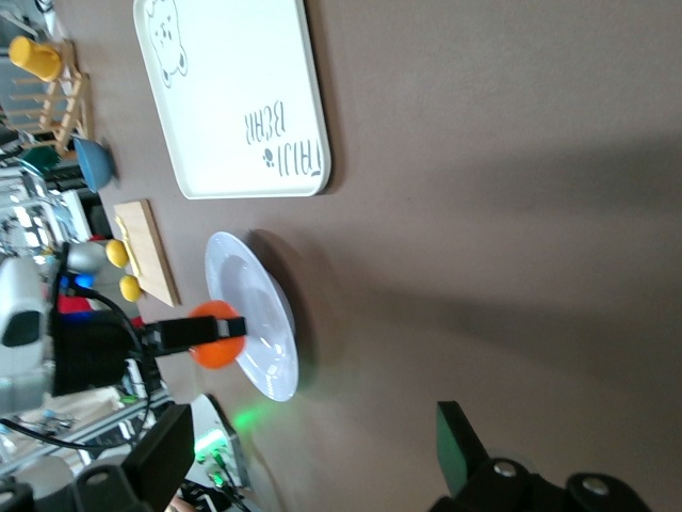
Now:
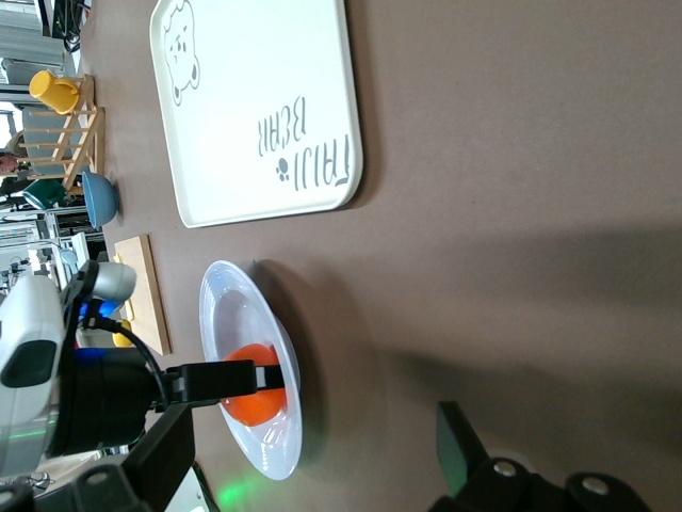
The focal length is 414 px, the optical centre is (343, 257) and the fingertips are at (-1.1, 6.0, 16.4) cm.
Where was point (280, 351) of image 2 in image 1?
[275, 303]
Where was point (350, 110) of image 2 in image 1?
[318, 121]
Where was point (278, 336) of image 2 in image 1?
[273, 291]
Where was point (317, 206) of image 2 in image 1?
[297, 192]
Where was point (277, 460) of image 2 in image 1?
[281, 387]
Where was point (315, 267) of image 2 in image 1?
[301, 238]
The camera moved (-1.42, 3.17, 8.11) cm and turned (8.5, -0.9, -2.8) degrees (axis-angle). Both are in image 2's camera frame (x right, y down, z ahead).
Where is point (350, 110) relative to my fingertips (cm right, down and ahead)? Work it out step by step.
Match in image 1: (318, 121)
Lens distortion: small
Without the rotation = (318, 121) rotated by (-8.5, 0.9, 2.8) degrees = (330, 186)
Disparity in y = 186 − 110 = 76 px
Pixels from centre = 186 − 257 = -71 px
Depth = (focal length × move down − pixels from centre × move ahead) / disparity = (414 × 3.17 − (-71) × 8.11) / 76 = (1312.38 − (-575.81)) / 76 = 1888.19 / 76 = 24.8 cm
Right of the camera = (x − centre x) × depth / focal length = (350 − 343) × 24.8 / 414 = 0.4 cm
Down from the camera = (y − centre y) × depth / focal length = (110 − 257) × 24.8 / 414 = -8.8 cm
Offset = (right, down, depth) − fingertips = (0.4, -8.8, 24.8) − (-1.1, 6.0, 16.4) = (1.5, -14.8, 8.4) cm
Between the fingers? no
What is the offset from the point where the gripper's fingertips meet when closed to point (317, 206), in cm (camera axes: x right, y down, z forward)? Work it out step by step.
Match in image 1: (297, 192)
Lens distortion: small
Without the rotation = (297, 192) rotated by (-8.5, 0.9, 2.8) degrees = (306, 252)
Disparity in y = 252 − 206 = 46 px
Pixels from centre = 252 − 257 = -5 px
Depth = (focal length × move down − pixels from centre × move ahead) / disparity = (414 × 3.17 − (-5) × 8.11) / 46 = (1312.38 − (-40.55)) / 46 = 1352.93 / 46 = 29.4 cm
Right of the camera = (x − centre x) × depth / focal length = (317 − 343) × 29.4 / 414 = -1.8 cm
Down from the camera = (y − centre y) × depth / focal length = (206 − 257) × 29.4 / 414 = -3.6 cm
Offset = (right, down, depth) − fingertips = (-1.8, -3.6, 29.4) − (-1.1, 6.0, 16.4) = (-0.7, -9.6, 13.0) cm
Between the fingers? no
